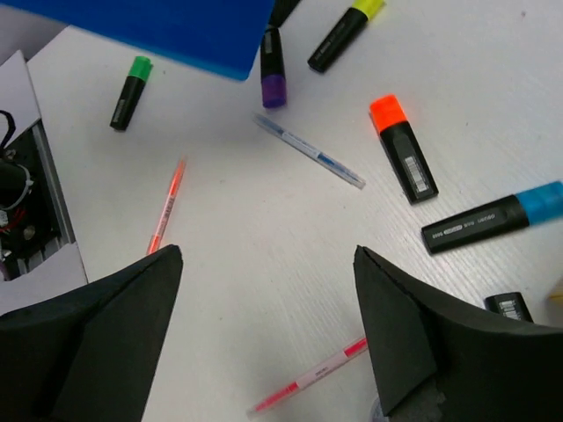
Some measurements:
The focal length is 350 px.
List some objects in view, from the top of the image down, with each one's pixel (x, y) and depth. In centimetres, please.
yellow highlighter: [356, 18]; 36.0 cm
blue plastic object: [223, 37]; 25.1 cm
purple highlighter: [272, 62]; 38.4 cm
green highlighter: [141, 69]; 46.6 cm
blue pen: [264, 122]; 38.0 cm
blue plastic object: [544, 203]; 25.2 cm
blue pen: [542, 204]; 25.2 cm
orange highlighter: [155, 242]; 38.6 cm
red pen: [325, 368]; 28.5 cm

